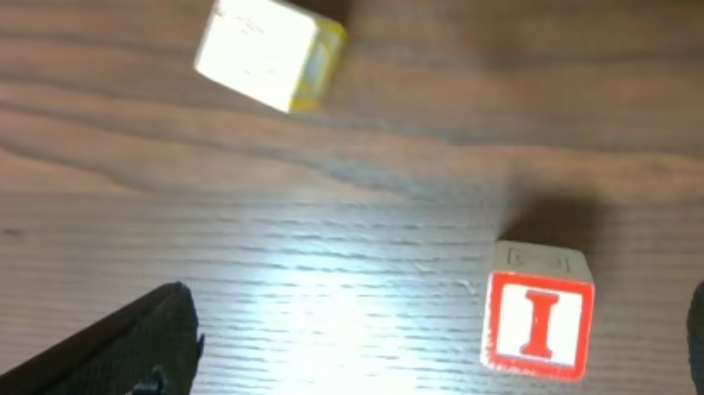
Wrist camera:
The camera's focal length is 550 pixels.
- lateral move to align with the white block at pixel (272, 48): 5 centimetres left
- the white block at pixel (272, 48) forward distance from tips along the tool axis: 8 centimetres
